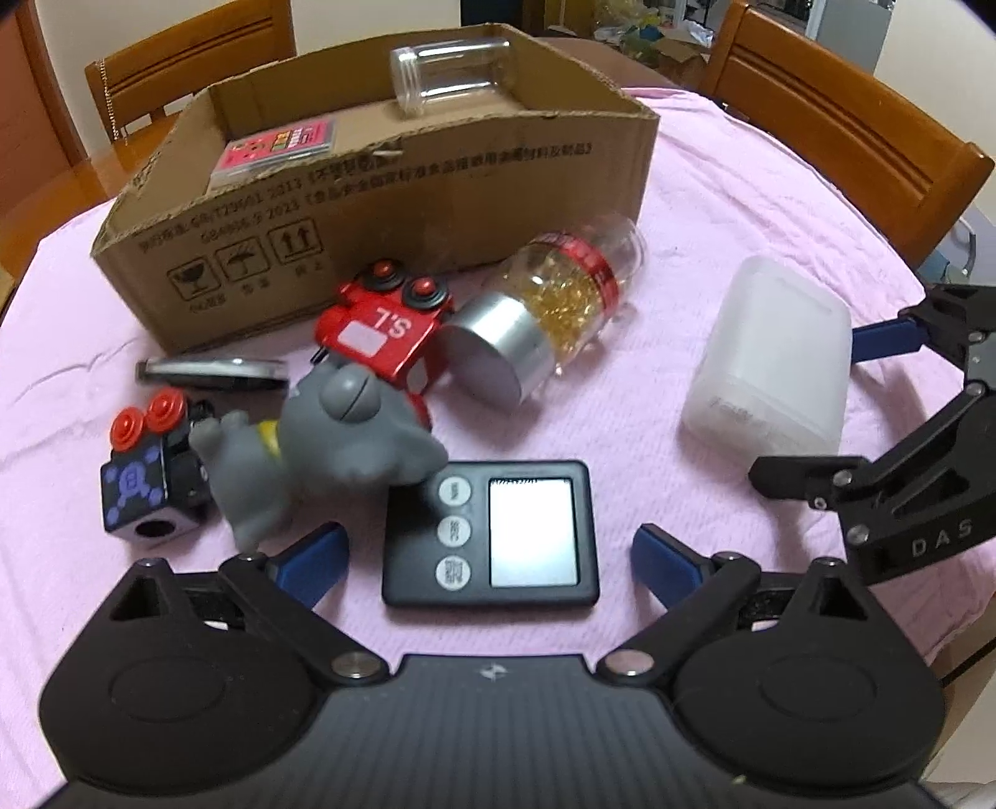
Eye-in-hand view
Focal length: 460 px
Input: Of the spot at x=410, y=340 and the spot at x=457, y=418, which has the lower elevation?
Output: the spot at x=457, y=418
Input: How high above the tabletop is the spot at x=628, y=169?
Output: 2.0 in
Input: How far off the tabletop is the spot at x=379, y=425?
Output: 1.7 in
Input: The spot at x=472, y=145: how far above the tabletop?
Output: 2.7 in
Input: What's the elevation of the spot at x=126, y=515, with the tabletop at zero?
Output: 1.1 in
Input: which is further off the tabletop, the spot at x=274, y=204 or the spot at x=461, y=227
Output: the spot at x=274, y=204
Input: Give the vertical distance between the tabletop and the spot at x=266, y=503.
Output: 1.2 in
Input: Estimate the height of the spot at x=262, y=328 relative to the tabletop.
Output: 0.0 in
